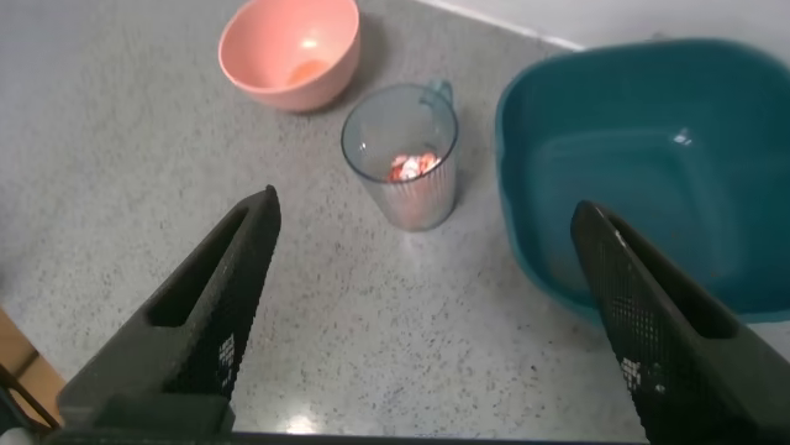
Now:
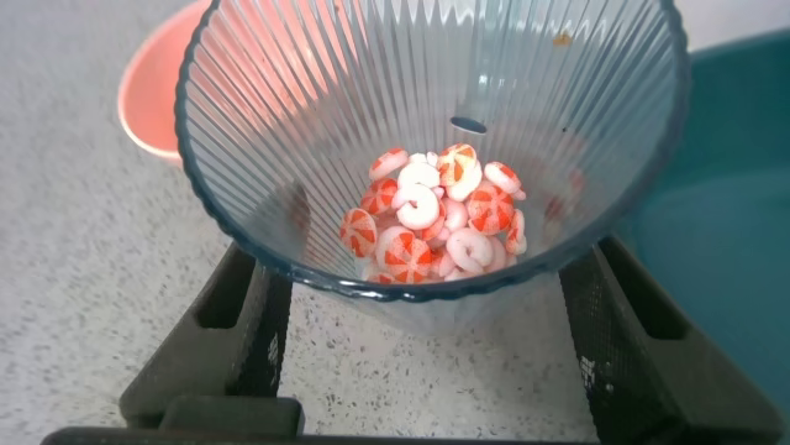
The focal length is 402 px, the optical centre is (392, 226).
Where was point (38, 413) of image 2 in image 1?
[157, 246]
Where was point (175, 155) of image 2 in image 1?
[258, 90]
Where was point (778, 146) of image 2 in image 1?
[623, 115]
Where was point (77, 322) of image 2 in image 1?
[178, 196]
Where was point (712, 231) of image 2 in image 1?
[578, 164]
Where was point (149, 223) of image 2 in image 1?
[225, 137]
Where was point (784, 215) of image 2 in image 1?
[621, 158]
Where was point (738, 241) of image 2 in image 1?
[591, 171]
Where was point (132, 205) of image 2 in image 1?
[213, 125]
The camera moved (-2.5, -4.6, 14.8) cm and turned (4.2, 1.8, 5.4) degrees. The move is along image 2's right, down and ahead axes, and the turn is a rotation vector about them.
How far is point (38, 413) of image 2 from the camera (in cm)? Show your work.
Match in image 1: (157, 246)
Lens distortion: small
With the camera's turn undone = (157, 246) rotated by (-4.2, -1.8, -5.4) degrees = (142, 300)
Disparity in y = 300 - 413 = -113 px
Pixels from centre = 300 - 226 = 74 px
Depth = (focal length * move down - pixels from centre * move ahead) / disparity = (402 * (-4.6) - 74 * 14.8) / (-113) = (-1849.2 - 1095.2) / (-113) = -2944.4 / (-113) = 26.1 cm
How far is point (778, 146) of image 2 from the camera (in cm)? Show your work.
Match in image 1: (623, 115)
Lens distortion: small
With the camera's turn undone = (623, 115) rotated by (-4.2, -1.8, -5.4) degrees = (593, 128)
Disparity in x = 593 - 778 = -185 px
Pixels from centre = 593 - 392 = 201 px
Depth = (focal length * move right - pixels from centre * move ahead) / disparity = (402 * (-2.5) - 201 * 14.8) / (-185) = (-1005 - 2974.8) / (-185) = -3979.8 / (-185) = 21.5 cm
